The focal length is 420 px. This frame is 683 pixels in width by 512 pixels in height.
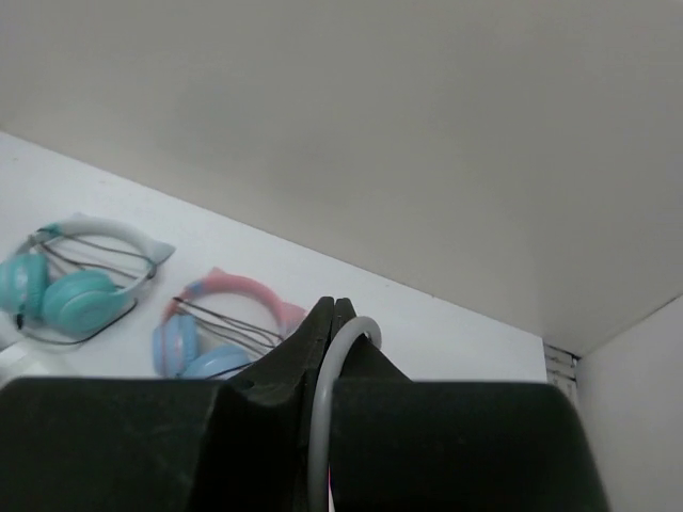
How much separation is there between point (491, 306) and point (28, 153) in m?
0.890

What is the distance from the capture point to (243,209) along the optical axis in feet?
2.493

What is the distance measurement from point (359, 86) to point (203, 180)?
0.339m

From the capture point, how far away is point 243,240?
76.0cm

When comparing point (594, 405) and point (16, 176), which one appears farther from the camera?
point (594, 405)

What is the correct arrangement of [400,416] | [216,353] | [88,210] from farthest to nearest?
[88,210], [216,353], [400,416]

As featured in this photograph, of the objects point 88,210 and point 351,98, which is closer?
point 351,98

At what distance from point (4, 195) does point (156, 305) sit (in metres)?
0.320

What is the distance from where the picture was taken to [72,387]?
0.034m

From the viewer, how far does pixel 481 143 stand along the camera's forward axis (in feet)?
1.844

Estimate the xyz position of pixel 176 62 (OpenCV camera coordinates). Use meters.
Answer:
(-0.244, -0.267, 0.581)

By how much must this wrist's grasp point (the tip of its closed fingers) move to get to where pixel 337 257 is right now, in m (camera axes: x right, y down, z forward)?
(-0.019, -0.010, 0.645)

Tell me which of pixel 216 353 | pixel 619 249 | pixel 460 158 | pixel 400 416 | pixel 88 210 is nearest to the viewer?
pixel 400 416

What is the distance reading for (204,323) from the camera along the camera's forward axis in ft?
2.064

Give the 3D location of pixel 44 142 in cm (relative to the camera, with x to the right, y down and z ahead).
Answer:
(-55.8, -20.1, 75.3)

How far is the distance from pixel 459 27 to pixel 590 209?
1.050 feet

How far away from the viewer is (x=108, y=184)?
749 millimetres

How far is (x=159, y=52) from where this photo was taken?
57.7cm

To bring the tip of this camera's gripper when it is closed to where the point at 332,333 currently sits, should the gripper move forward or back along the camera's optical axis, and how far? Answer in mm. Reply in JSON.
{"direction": "back", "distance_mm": 42}

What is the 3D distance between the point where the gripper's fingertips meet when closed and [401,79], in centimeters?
45.0

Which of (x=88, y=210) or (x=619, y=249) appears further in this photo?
(x=88, y=210)

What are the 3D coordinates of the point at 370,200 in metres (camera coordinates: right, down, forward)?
(0.032, -0.085, 0.677)

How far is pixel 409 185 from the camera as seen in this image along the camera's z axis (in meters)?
0.639

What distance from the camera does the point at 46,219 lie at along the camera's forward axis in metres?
0.668

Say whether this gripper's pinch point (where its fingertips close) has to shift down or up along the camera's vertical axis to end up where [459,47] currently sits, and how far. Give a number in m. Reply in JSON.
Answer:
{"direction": "up", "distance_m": 0.258}

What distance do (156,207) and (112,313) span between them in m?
0.240

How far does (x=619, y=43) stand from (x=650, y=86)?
0.066 meters
